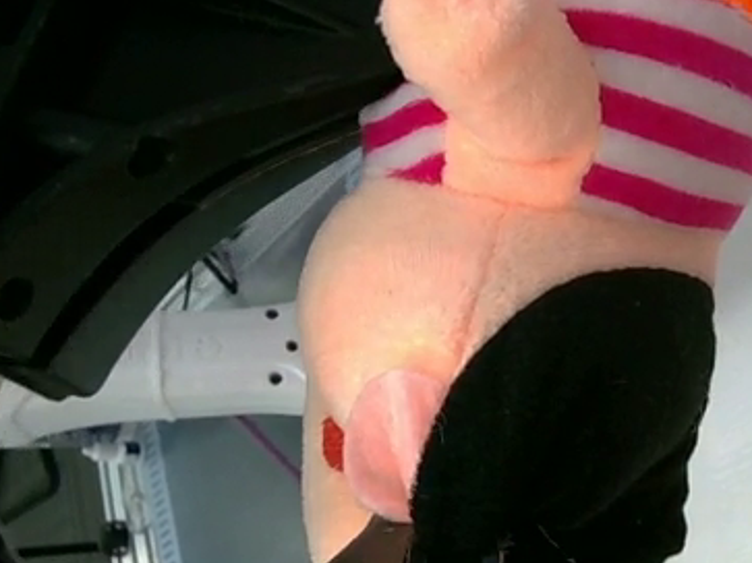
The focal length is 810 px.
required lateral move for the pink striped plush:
right
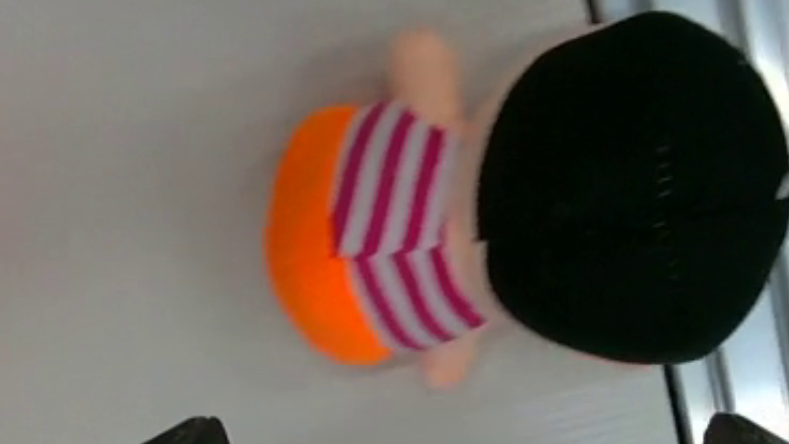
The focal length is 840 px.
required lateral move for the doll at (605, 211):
right
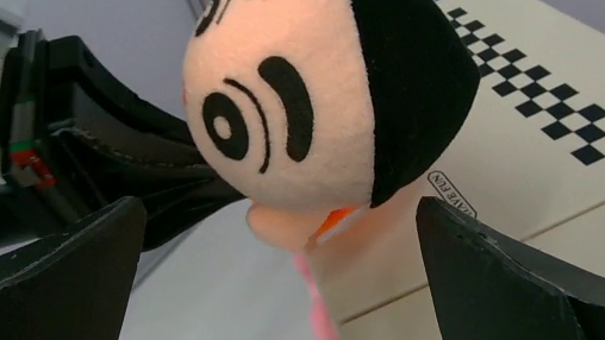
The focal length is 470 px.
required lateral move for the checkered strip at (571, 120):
right
